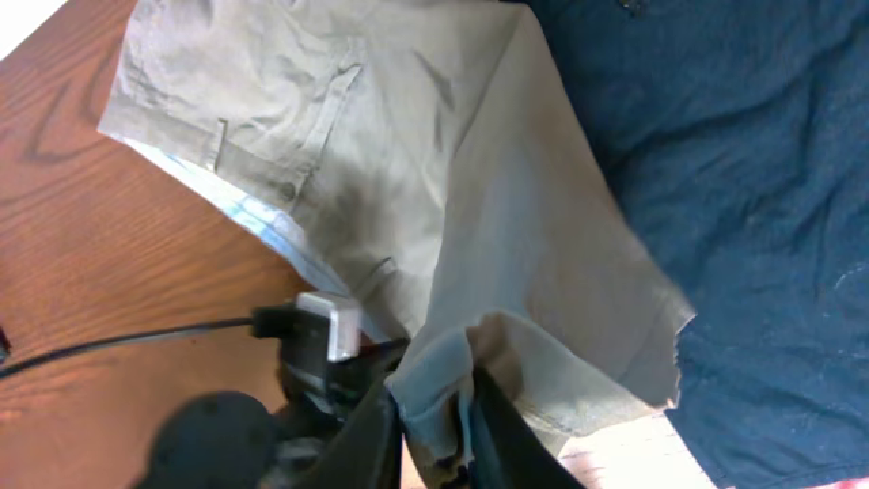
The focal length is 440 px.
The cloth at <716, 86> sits 0.31 m from the gripper's fingertips.
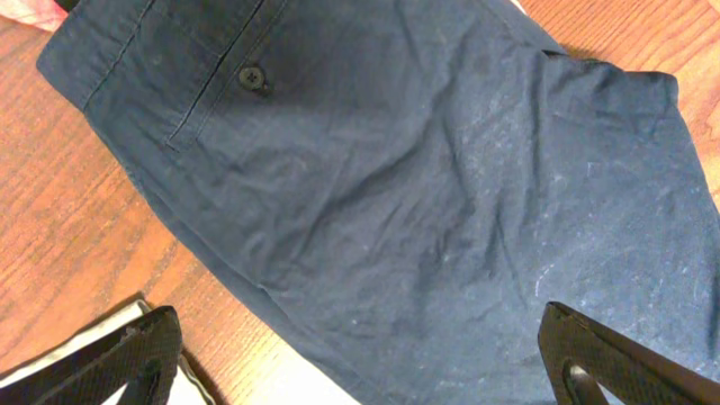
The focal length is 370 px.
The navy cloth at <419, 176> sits 0.17 m from the gripper's fingertips.
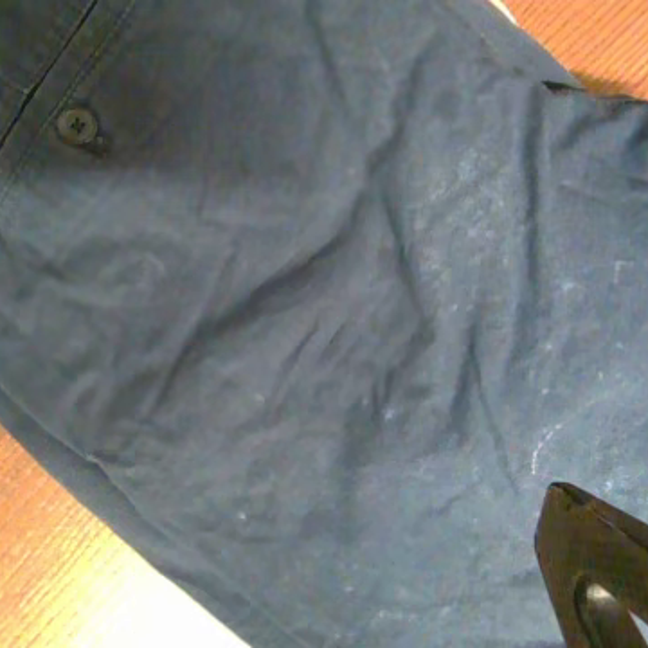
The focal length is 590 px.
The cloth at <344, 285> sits 0.17 m from the gripper's fingertips.
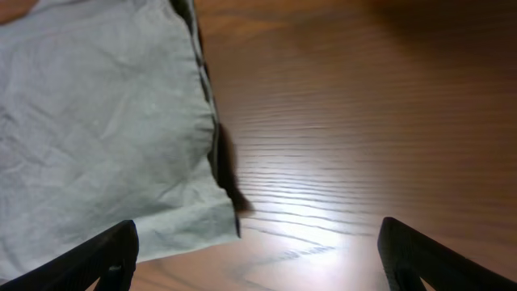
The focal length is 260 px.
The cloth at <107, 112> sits 0.22 m from the gripper's fingertips.
